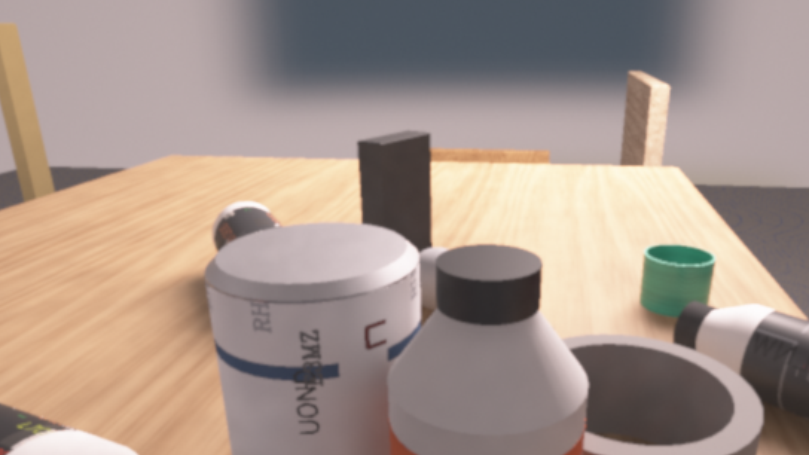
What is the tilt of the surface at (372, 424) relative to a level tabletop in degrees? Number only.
90

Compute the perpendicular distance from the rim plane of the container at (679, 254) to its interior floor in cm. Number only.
3.3

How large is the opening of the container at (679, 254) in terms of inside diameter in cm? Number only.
4.3

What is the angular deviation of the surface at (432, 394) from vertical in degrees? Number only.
35

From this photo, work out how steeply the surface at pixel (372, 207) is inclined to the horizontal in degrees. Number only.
90

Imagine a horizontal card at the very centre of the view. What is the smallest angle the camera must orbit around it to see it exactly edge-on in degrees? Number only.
17

